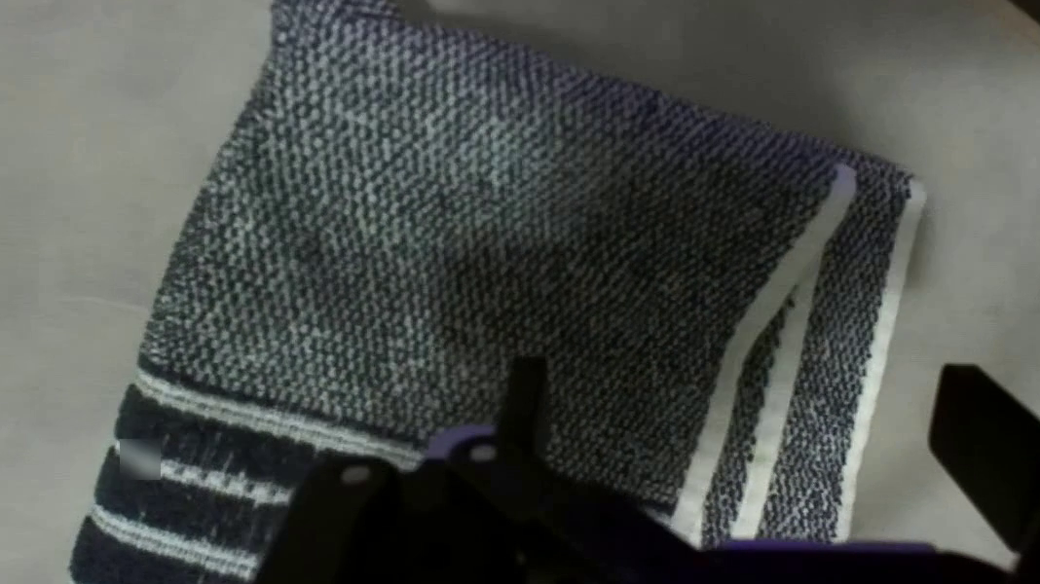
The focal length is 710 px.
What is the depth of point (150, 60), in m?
0.231
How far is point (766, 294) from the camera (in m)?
0.231
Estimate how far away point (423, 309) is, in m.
0.206
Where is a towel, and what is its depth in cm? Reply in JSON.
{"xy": [474, 206], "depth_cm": 20.6}
